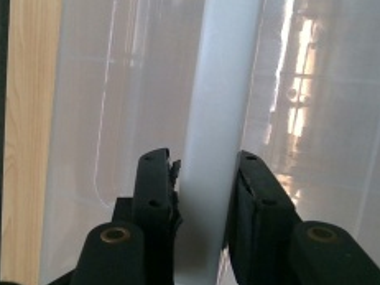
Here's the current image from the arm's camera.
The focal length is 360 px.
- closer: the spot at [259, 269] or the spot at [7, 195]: the spot at [259, 269]
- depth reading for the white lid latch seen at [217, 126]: 3.6 in
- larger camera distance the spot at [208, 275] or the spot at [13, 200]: the spot at [13, 200]
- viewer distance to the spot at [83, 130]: 15.1 in
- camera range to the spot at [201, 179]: 3.7 in
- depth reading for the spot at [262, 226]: 3.2 in
